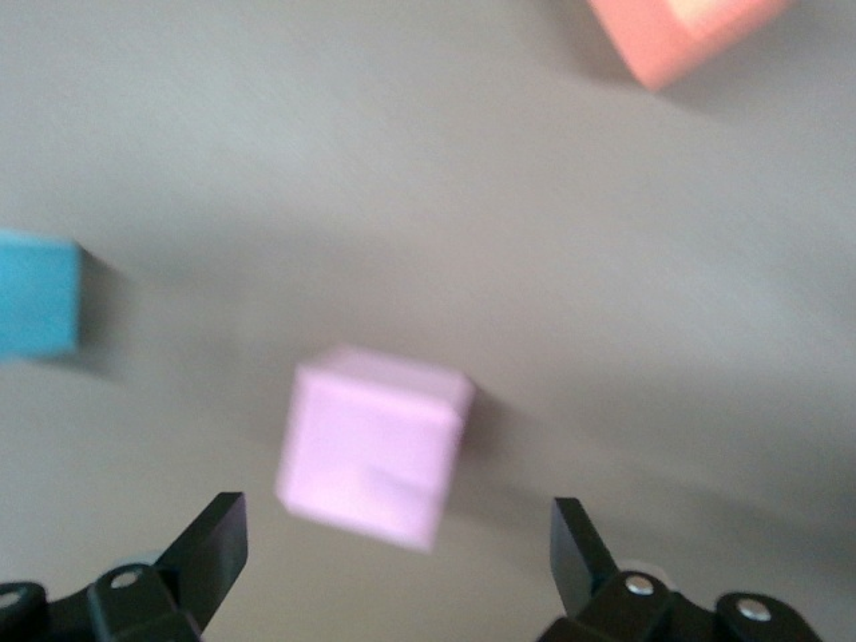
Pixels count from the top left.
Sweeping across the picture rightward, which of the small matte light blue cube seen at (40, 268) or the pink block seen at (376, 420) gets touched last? The pink block.
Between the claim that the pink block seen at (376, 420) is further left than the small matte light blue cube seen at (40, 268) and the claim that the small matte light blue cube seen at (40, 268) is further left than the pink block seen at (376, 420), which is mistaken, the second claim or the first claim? The first claim.
